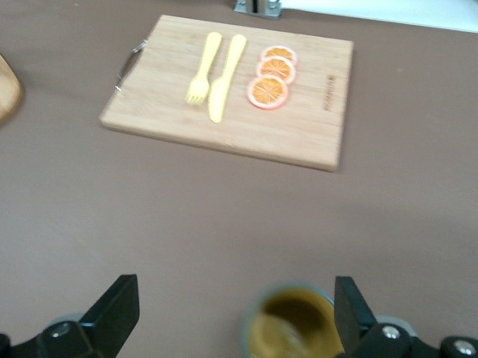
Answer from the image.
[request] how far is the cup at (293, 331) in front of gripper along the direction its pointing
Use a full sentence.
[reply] For the fingertips to be even with the cup at (293, 331), the arm must advance 0.099 meters.
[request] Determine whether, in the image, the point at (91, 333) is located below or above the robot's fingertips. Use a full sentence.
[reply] The point at (91, 333) appears below the robot's fingertips in the image.
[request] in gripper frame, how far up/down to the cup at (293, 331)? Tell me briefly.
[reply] Move 0.079 meters down.
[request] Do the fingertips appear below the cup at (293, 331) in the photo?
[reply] No.
